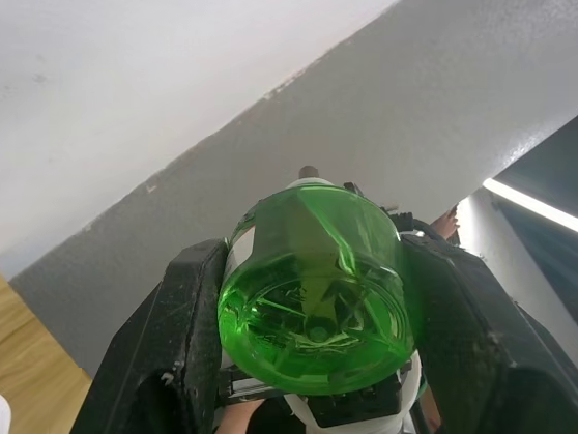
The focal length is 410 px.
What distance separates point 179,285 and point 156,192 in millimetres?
652

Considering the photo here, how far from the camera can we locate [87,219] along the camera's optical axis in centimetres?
64.9

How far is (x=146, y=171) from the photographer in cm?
63.7

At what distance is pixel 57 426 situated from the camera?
1.353ft

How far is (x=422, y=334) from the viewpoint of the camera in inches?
3.26

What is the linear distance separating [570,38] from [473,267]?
0.89 m

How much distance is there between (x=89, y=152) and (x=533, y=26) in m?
0.76

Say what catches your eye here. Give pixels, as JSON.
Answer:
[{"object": "clear green bottle", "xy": [314, 302]}]

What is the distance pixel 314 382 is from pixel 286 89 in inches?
25.26

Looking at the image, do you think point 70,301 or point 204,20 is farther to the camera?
point 70,301

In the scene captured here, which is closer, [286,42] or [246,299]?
[246,299]

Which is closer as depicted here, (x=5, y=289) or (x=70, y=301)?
(x=5, y=289)

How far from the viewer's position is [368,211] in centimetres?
9.4

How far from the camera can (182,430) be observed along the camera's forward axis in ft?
0.20

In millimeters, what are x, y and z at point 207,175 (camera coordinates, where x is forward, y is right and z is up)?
(693, -140, 71)

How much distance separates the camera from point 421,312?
0.08 m

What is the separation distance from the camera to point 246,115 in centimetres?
68.0

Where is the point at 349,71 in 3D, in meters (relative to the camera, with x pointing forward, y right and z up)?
(0.692, 0.100, 0.245)
